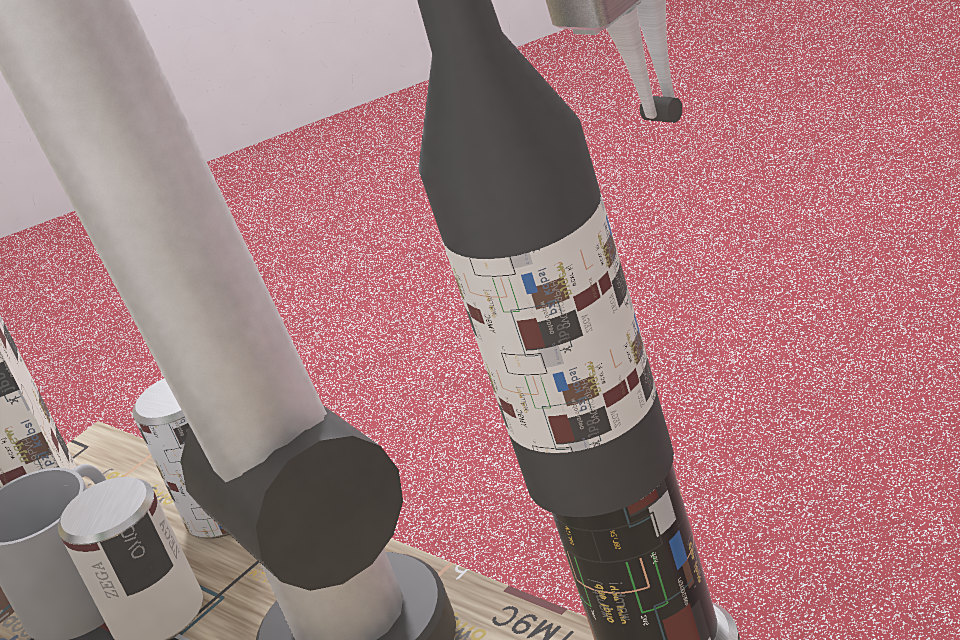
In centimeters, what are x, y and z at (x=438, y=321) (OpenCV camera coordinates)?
(-7.7, 0.3, 323.6)

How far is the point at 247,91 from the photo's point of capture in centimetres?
411.4

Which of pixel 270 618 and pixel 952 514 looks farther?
pixel 952 514

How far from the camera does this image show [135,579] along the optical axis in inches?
50.00

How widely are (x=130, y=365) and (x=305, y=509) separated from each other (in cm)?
240.2

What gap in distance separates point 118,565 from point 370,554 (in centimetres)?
22.7

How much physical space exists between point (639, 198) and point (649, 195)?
20 millimetres

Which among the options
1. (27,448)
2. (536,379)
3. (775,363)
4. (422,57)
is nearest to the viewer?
(536,379)

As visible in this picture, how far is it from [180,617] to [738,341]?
5.708 ft

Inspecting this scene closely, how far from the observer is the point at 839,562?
2.389 meters

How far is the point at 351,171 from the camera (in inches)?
153.27

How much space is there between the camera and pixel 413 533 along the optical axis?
2716 millimetres

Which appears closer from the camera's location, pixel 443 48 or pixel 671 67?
pixel 443 48

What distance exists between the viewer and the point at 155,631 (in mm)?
1295

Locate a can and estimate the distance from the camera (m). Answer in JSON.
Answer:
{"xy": [640, 570], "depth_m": 0.877}

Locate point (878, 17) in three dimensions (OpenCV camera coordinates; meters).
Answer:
(0.861, -0.653, 3.789)

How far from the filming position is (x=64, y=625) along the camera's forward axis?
4.379 ft

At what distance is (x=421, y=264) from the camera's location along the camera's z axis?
3.439m
